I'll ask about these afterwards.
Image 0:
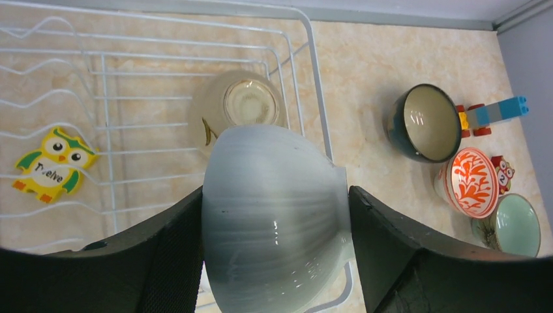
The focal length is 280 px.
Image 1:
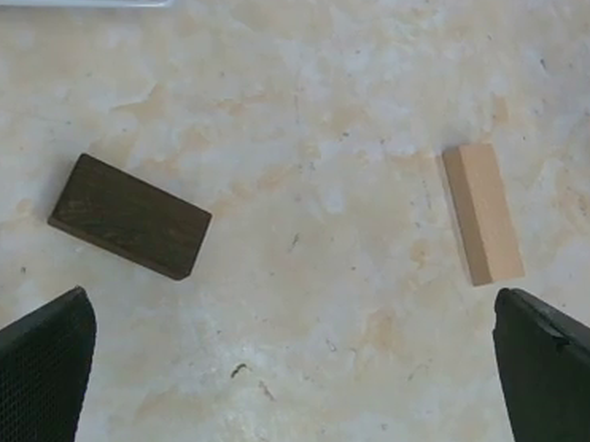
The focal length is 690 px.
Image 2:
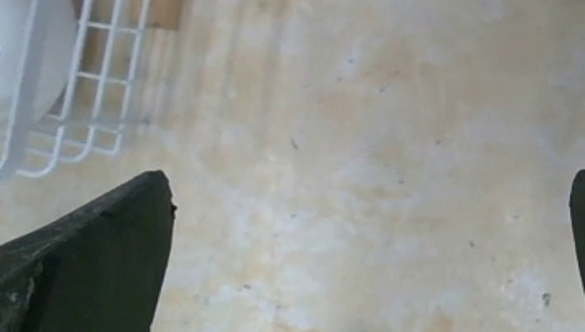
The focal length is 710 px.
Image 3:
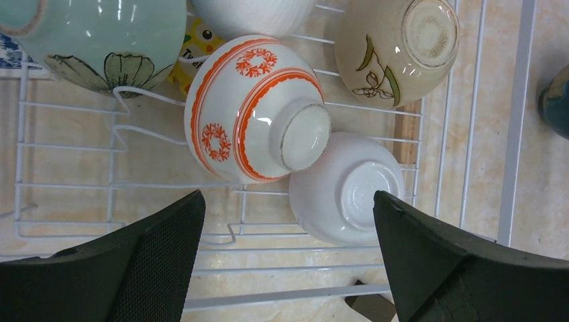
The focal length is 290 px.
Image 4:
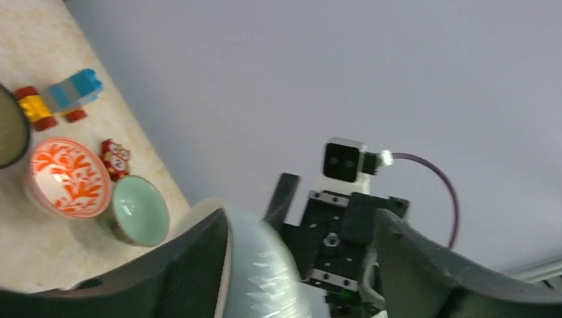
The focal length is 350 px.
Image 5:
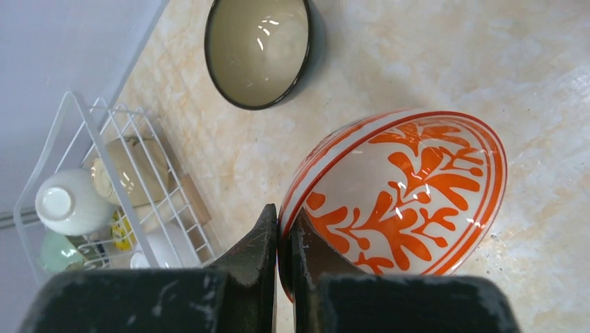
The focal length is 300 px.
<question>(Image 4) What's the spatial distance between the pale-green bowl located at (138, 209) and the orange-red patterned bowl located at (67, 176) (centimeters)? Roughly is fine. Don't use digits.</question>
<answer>Twelve centimetres</answer>
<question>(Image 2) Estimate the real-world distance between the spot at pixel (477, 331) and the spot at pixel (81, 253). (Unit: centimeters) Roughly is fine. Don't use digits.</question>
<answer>Twenty-eight centimetres</answer>
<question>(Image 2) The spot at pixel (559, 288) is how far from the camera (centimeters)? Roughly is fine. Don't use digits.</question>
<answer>Thirty-four centimetres</answer>
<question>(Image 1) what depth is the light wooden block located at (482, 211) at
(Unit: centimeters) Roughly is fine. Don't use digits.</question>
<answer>Thirty-seven centimetres</answer>
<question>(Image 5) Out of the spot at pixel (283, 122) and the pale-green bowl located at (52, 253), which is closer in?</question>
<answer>The spot at pixel (283, 122)</answer>
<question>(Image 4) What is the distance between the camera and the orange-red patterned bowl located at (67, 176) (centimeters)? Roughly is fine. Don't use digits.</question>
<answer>Fifty-two centimetres</answer>
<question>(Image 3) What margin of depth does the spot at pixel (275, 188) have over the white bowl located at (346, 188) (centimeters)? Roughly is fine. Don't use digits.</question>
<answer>Seven centimetres</answer>
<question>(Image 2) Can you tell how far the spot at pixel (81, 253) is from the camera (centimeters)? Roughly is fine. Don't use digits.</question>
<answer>Eleven centimetres</answer>
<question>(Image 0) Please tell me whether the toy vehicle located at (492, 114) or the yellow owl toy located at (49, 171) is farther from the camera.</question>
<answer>The toy vehicle</answer>
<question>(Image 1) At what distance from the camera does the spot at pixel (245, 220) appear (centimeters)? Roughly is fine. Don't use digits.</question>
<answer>Thirty-two centimetres</answer>
